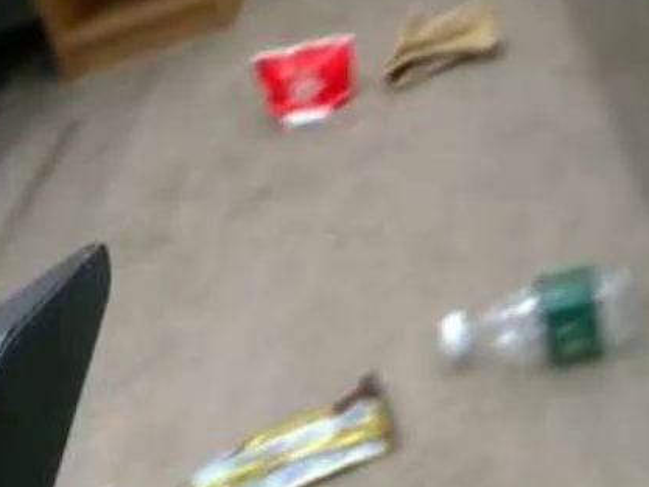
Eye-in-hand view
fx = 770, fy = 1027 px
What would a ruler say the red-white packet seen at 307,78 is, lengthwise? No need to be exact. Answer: Tip to tip, the red-white packet seen at 307,78 measures about 6in.
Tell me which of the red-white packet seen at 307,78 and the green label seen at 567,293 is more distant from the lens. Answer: Between the red-white packet seen at 307,78 and the green label seen at 567,293, the greater distance from the camera belongs to the red-white packet.
